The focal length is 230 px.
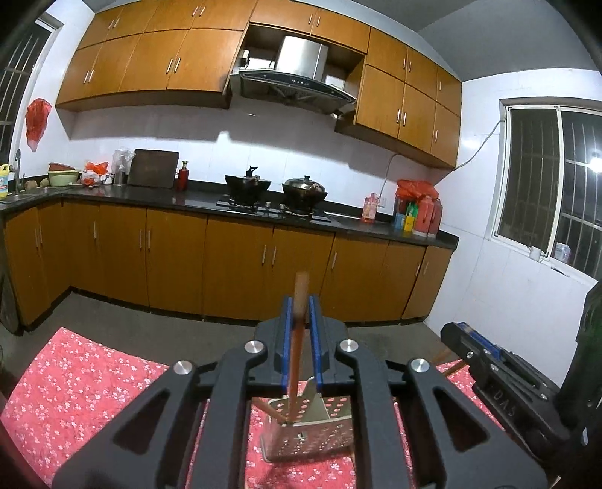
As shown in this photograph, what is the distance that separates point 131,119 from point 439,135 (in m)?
2.656

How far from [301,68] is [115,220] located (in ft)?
5.187

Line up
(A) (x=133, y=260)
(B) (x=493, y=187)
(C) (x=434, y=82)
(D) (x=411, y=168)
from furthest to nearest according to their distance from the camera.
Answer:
(D) (x=411, y=168) → (C) (x=434, y=82) → (B) (x=493, y=187) → (A) (x=133, y=260)

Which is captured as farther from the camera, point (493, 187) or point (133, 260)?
point (493, 187)

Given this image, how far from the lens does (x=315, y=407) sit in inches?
9.47

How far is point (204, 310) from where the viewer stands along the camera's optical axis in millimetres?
1388

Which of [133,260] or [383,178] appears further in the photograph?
[383,178]

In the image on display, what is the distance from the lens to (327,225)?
54.83 inches

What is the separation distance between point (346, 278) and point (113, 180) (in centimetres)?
199.2

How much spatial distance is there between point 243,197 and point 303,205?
410mm

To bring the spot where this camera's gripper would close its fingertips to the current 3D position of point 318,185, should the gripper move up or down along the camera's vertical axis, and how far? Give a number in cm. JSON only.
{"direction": "up", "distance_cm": 43.9}

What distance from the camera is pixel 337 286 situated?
1.529 m

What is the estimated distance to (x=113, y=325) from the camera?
3.372 ft

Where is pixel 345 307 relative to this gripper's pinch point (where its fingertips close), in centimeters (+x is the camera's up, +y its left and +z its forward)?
(-40.9, -32.4, 147.3)

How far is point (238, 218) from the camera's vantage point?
1.252 metres

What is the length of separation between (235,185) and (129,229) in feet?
2.390

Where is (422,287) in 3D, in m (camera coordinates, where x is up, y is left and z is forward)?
(-0.356, -1.034, 1.737)

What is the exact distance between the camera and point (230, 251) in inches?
50.89

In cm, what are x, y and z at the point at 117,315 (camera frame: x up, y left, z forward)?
(-46.5, 121.1, 113.0)

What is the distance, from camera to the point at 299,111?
1663mm

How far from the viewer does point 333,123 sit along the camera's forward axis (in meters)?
1.750

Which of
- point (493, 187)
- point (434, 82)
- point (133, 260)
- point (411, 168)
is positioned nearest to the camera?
point (133, 260)

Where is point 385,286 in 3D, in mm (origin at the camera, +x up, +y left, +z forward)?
(-307, -640, 1630)

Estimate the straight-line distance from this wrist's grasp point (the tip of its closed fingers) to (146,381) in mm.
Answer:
367

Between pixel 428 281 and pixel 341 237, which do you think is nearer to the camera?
pixel 341 237

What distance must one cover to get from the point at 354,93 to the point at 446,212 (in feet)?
4.378

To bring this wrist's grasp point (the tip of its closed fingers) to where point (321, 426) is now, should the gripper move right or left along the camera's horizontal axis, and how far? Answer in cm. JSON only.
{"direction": "right", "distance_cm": 2.2}
